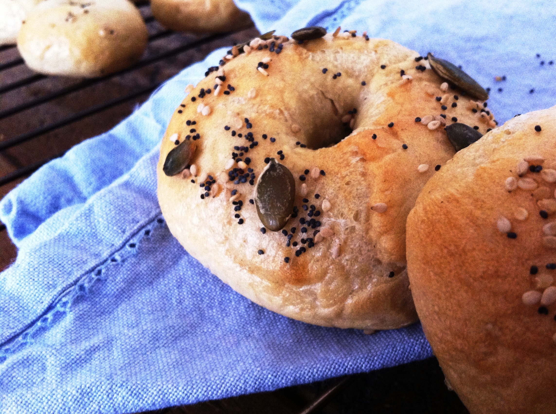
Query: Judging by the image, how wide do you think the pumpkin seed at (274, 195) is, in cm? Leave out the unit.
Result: 0.8
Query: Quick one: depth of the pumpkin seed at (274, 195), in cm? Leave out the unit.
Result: 13.6
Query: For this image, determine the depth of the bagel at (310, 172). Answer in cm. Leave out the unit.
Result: 14.0
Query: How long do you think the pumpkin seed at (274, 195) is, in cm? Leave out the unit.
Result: 1.4
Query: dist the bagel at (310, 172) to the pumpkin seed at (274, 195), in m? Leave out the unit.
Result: 0.010
